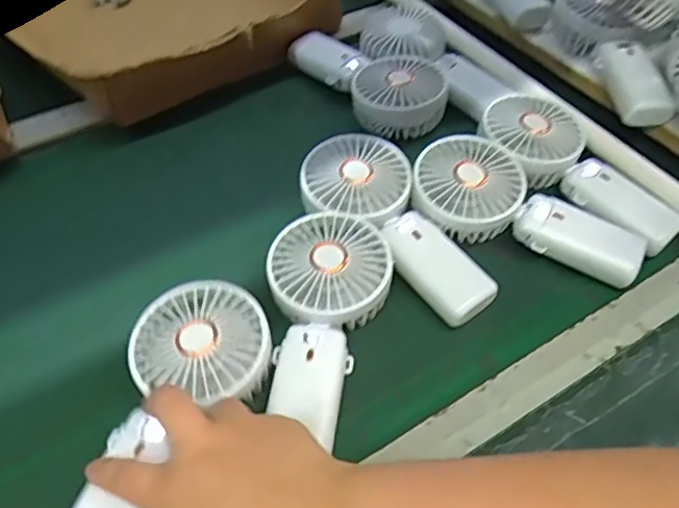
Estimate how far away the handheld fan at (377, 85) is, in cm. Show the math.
Edge pixels: (288, 57), (447, 97)
Actual span ≈ 16.3 cm
Span in the image = √((447 - 288)² + (97 - 57)²) = 164 px
Focal length ≈ 610 px
Distance from the camera = focal length × actual span / span in the image = 610 × 16.3 / 164 = 60.6 cm
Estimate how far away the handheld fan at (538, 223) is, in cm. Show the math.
Edge pixels: (419, 154), (623, 288)
Actual span ≈ 19.4 cm
Span in the image = √((623 - 419)² + (288 - 154)²) = 244 px
Distance from the camera = focal length × actual span / span in the image = 610 × 19.4 / 244 = 48.5 cm
